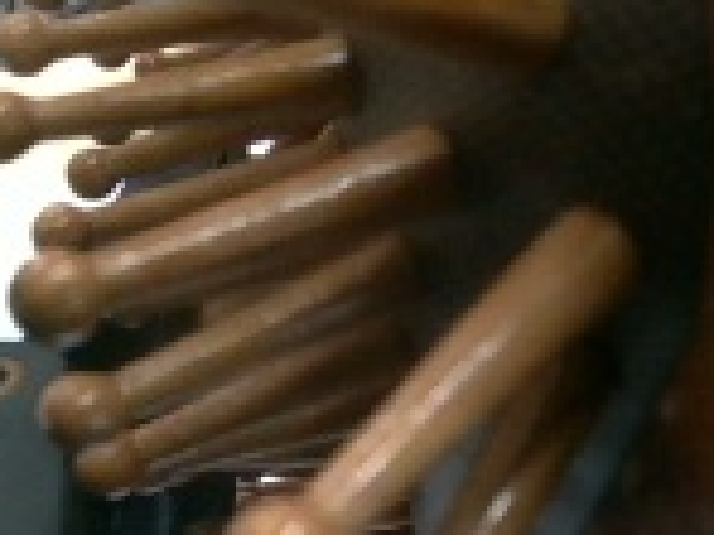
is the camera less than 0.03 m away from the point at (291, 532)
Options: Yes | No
No
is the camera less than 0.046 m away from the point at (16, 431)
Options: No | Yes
No
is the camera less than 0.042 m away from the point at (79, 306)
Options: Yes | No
No
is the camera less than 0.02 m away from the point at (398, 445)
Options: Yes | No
No
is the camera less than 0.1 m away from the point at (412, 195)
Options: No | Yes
Yes
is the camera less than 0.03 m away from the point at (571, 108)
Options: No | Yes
No
